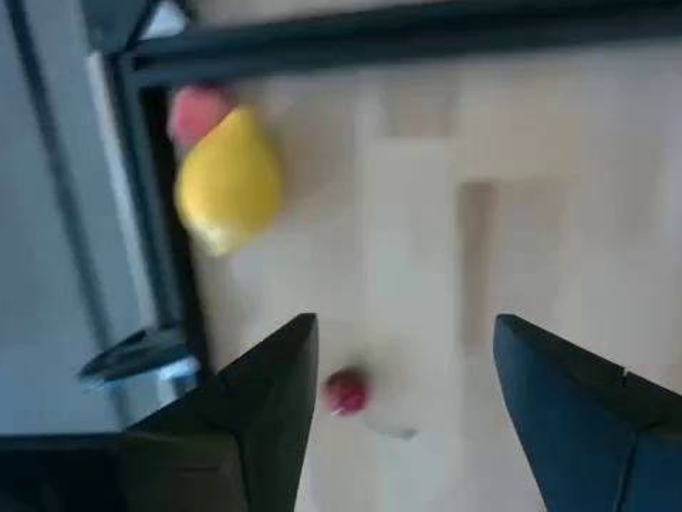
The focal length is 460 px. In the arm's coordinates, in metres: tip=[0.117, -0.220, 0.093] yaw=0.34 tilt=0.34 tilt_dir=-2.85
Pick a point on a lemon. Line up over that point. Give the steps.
Lemon: pixel (229, 179)
Spot straight below the gripper: (479, 226)
Error right in the picture ≈ -0.099 m
Error up in the picture ≈ 0.020 m
Picture right, in the arm's axes = (cos(yaw), sin(yaw)) = (cos(0.34), sin(0.34)) = (0.943, 0.333)
Picture up, in the arm's axes = (-sin(yaw), cos(yaw)) = (-0.333, 0.943)
Move = error right × picture right + error up × picture up = -0.099 × (0.943, 0.333) + 0.020 × (-0.333, 0.943) = (-0.100, -0.014) m
Target = tip + move = (0.117, -0.220) + (-0.100, -0.014) = (0.017, -0.234) m
Length of the move = √((-0.100)² + (-0.014)²) = 0.101 m
Lined up before the move (within 0.02 m)? 0.101 ≥ 0.02, so no
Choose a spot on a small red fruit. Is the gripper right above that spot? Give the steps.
Small red fruit: pixel (345, 391)
Spot straight below the gripper: (479, 226)
Error right in the picture ≈ -0.057 m
Error up in the picture ≈ -0.087 m
Picture right, in the arm's axes = (cos(yaw), sin(yaw)) = (cos(0.34), sin(0.34)) = (0.943, 0.333)
Picture up, in the arm's axes = (-sin(yaw), cos(yaw)) = (-0.333, 0.943)
Move = error right × picture right + error up × picture up = -0.057 × (0.943, 0.333) + (-0.087) × (-0.333, 0.943) = (-0.025, -0.101) m
Target = tip + move = (0.117, -0.220) + (-0.025, -0.101) = (0.092, -0.321) m
Length of the move = √((-0.025)² + (-0.101)²) = 0.104 m
Lined up (within 0.02 m)? 0.104 ≥ 0.02, so no
